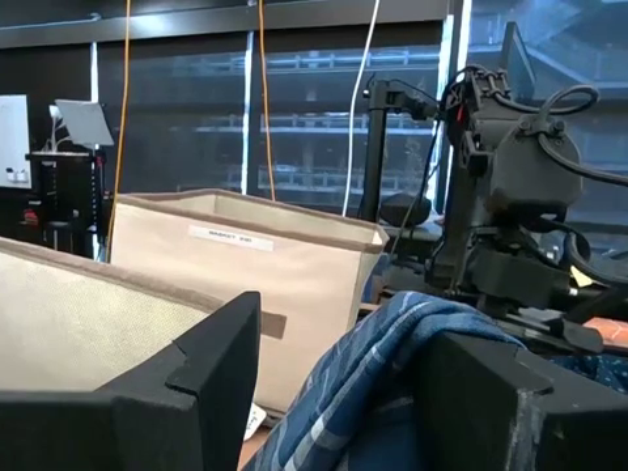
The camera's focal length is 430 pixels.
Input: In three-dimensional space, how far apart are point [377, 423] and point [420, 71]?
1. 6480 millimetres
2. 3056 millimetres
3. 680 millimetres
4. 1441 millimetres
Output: 2
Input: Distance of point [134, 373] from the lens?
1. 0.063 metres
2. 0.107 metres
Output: 1
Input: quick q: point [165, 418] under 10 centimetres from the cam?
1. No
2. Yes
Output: 2
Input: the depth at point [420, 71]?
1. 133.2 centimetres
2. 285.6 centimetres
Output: 2
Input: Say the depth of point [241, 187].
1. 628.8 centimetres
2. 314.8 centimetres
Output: 2
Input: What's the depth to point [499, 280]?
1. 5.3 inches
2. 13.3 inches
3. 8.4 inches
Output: 2
